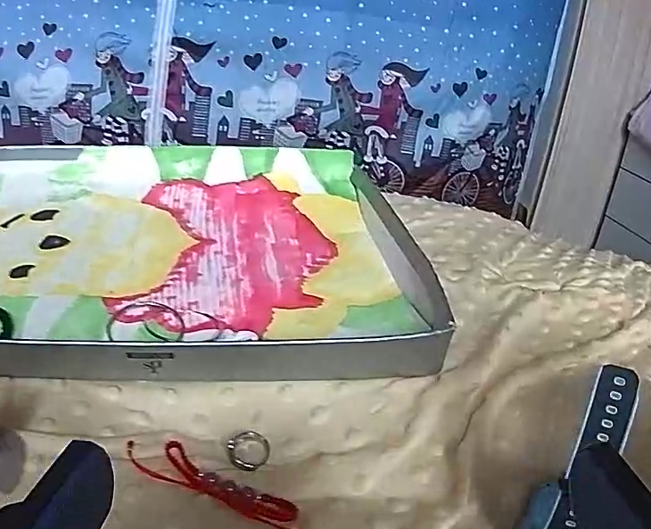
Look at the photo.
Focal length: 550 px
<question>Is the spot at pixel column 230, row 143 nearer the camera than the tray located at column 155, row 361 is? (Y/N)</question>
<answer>N</answer>
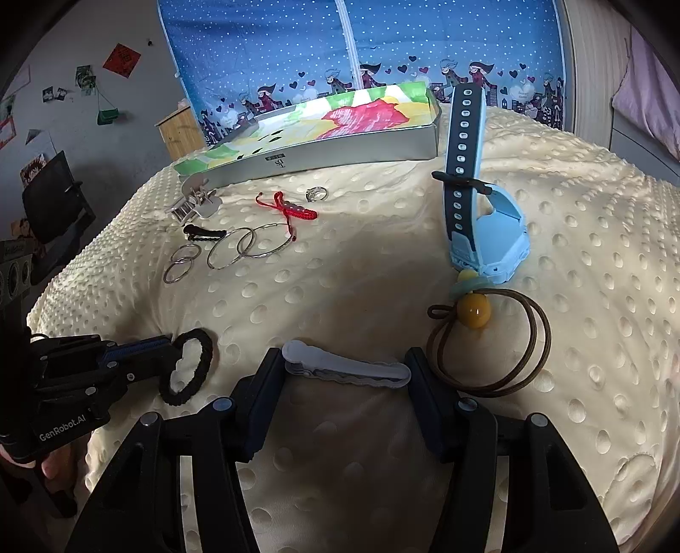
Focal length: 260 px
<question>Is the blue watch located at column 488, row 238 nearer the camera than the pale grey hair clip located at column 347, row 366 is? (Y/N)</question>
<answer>N</answer>
